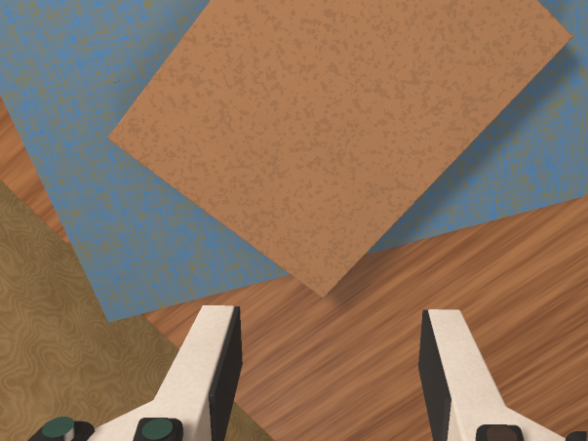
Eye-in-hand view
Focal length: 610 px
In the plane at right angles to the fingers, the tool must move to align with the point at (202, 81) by 8.0 cm to the left and 1.3 cm up.
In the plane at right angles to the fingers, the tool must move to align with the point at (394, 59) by 3.6 cm to the right and 2.5 cm up.
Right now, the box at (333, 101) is 25.5 cm from the gripper tips.
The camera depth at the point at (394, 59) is 36.3 cm.
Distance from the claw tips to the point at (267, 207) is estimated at 26.5 cm.
